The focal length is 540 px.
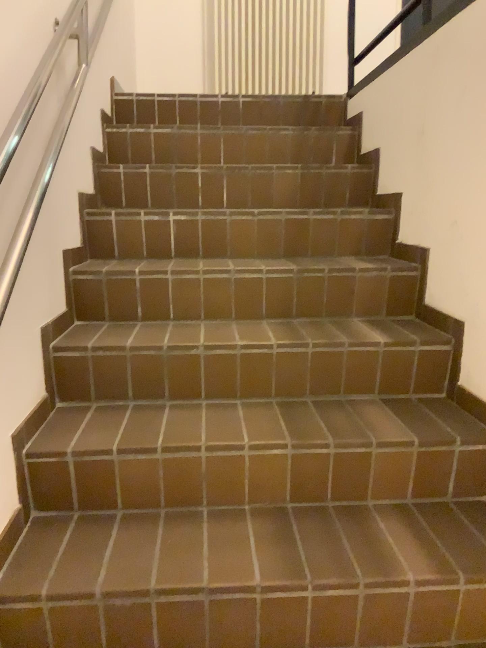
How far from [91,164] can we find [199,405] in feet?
3.93

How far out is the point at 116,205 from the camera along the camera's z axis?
7.06 ft

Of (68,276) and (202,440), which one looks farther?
(68,276)

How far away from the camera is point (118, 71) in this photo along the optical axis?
3.03 m

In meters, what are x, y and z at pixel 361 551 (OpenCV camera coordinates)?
(0.26, 0.51, 1.16)

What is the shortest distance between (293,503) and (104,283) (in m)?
0.92

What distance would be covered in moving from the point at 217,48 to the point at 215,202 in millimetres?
2067

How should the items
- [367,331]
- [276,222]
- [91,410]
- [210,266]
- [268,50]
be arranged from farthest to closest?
[268,50] > [276,222] > [210,266] > [367,331] > [91,410]

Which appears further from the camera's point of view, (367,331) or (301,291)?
(301,291)

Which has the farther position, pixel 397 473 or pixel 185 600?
pixel 397 473

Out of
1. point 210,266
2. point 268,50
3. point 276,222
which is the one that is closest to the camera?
point 210,266

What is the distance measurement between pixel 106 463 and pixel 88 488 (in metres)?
0.09

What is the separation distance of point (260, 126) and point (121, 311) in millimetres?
1320

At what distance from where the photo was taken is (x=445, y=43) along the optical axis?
1629mm

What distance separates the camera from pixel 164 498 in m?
1.34

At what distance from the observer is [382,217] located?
2.04m

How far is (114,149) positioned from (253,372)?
4.60 feet

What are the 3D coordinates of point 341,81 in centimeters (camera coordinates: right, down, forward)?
(68, -160, 367)

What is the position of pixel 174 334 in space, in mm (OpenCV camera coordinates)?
(-205, 52, 1640)

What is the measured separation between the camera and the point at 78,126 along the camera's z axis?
78.0 inches

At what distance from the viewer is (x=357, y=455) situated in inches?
52.6

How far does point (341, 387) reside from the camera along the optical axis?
160cm

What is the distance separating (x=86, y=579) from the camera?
1081 millimetres
